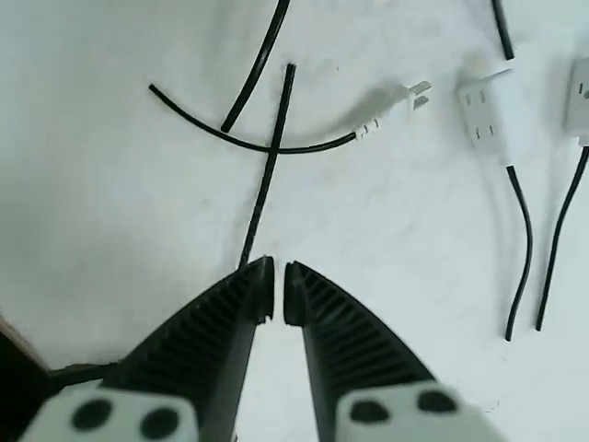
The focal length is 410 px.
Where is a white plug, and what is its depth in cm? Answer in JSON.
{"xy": [408, 98], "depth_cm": 25.4}
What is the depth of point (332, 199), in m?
0.256
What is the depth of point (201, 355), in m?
0.091
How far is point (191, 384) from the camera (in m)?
0.083
